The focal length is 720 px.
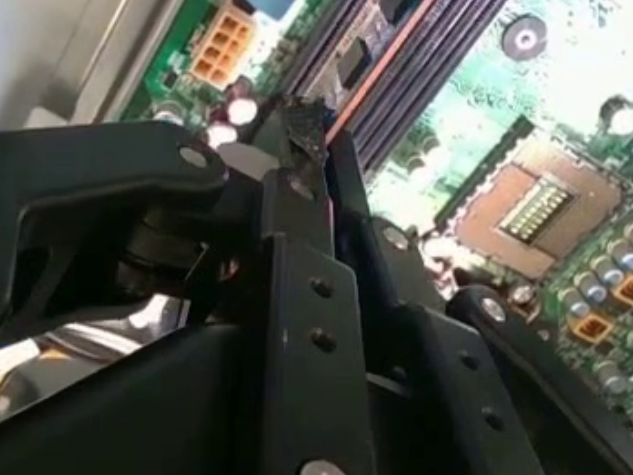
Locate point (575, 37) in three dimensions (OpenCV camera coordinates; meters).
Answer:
(0.068, -0.053, 0.190)

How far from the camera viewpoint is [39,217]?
85 millimetres

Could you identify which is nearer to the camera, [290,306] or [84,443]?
[84,443]

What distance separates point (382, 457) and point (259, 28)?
4.66 inches

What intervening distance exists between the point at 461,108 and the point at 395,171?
0.026 meters

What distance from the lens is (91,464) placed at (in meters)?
0.064

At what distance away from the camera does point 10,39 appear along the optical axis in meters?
0.193

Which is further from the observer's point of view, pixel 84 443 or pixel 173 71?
pixel 173 71

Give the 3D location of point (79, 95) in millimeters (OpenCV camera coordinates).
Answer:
(-68, -41, 201)

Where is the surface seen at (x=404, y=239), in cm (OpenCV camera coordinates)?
(1.6, 0.0, 13.1)

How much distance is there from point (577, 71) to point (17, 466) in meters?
0.177

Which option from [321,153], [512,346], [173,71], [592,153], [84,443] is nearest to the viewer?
[84,443]

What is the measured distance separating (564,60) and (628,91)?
0.022m

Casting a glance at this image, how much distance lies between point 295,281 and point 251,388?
0.020m

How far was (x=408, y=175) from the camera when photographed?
0.686ft

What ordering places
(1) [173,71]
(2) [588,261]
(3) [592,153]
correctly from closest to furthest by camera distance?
(1) [173,71] → (3) [592,153] → (2) [588,261]

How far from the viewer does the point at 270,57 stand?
179 millimetres

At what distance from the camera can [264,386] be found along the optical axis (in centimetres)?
7.5

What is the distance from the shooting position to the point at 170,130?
0.116m

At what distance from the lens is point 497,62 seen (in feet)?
0.629

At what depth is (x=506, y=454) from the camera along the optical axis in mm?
81

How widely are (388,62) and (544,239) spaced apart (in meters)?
0.080
